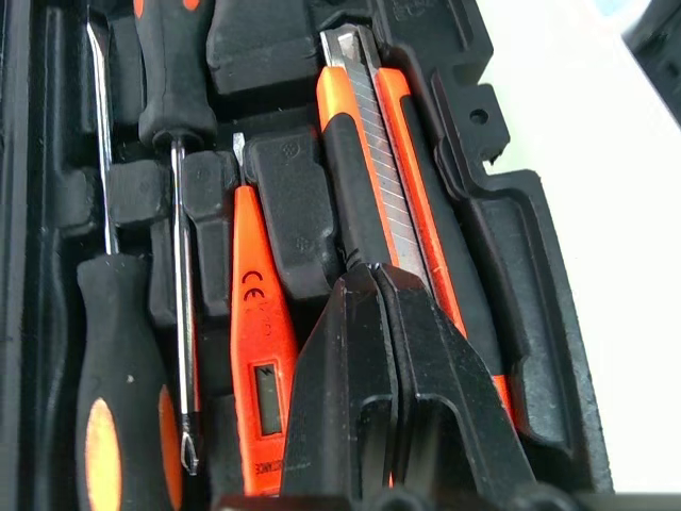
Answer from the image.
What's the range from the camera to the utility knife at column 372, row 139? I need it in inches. 4.8 inches
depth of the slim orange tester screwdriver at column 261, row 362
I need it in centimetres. 10.7 centimetres
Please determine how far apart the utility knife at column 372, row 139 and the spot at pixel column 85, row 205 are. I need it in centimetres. 8.7 centimetres
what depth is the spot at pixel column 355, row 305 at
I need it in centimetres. 7.6 centimetres
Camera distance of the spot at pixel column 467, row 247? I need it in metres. 0.115 metres
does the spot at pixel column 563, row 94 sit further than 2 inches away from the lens Yes
